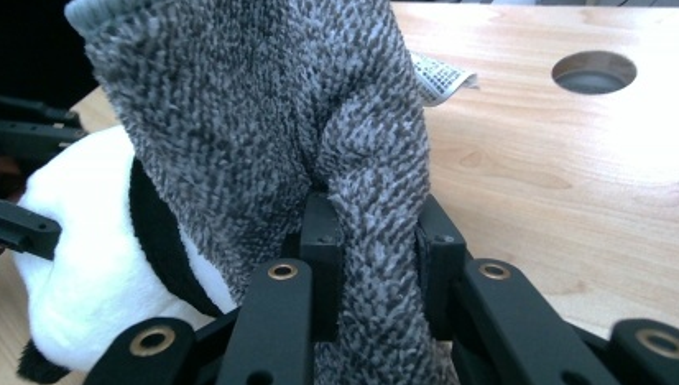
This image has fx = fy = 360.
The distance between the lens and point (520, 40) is 29.8 centimeters.
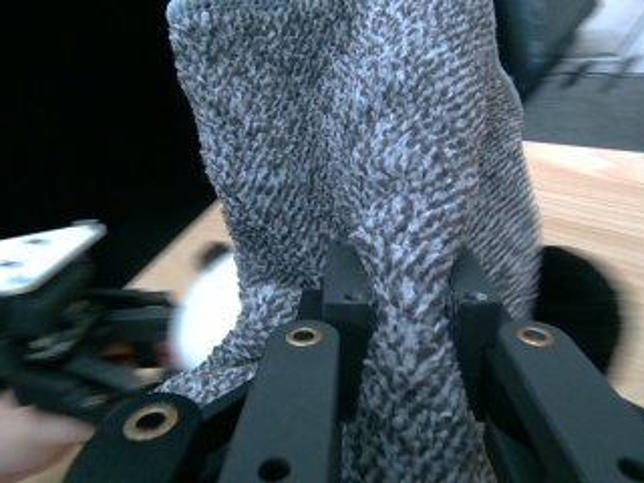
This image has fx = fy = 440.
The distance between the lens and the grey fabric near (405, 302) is 7.8 centimeters.
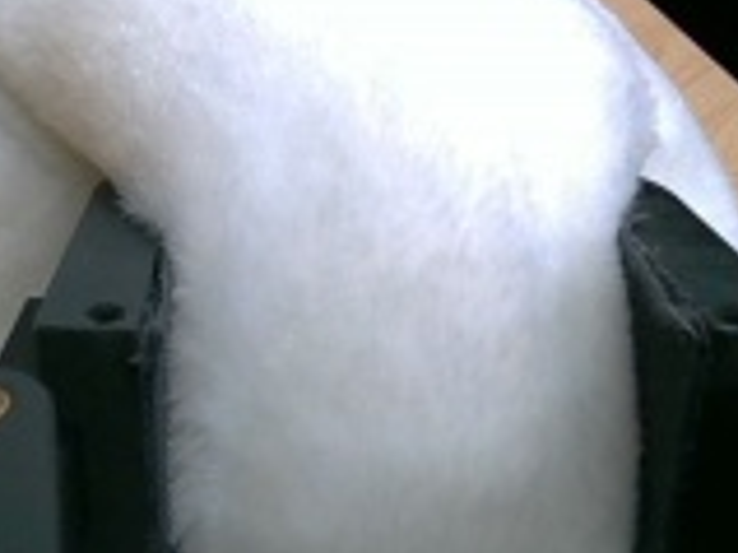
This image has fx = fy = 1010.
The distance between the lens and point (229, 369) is 8.6 centimeters.
